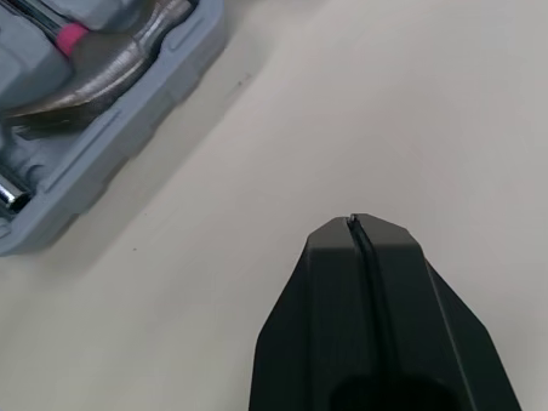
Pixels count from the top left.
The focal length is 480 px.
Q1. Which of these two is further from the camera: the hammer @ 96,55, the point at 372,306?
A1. The hammer @ 96,55.

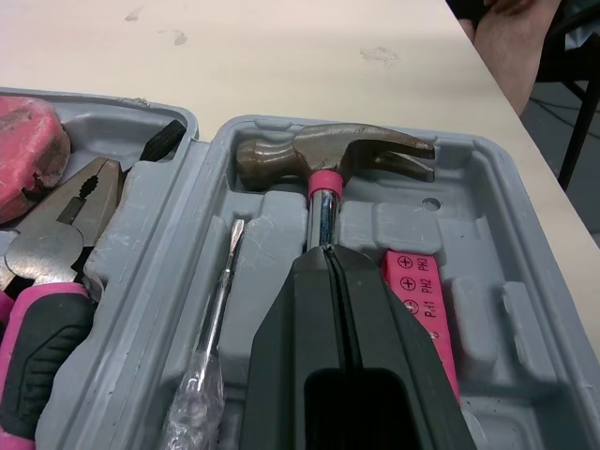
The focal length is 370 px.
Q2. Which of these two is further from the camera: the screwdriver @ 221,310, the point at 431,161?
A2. The point at 431,161.

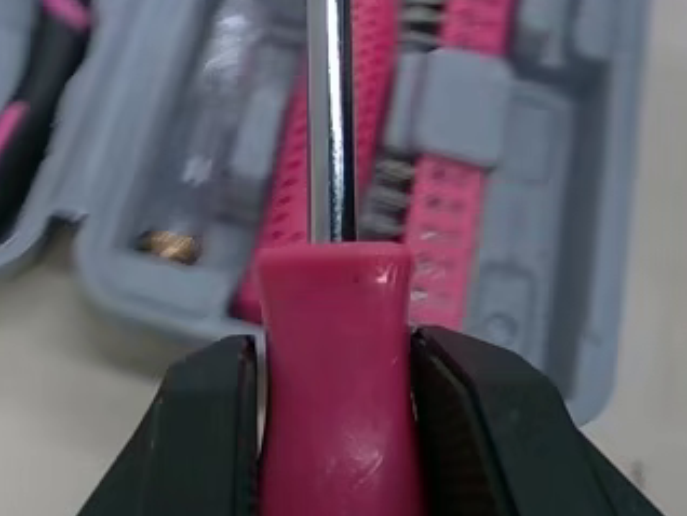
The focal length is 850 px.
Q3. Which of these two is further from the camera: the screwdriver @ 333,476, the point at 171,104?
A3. The point at 171,104.

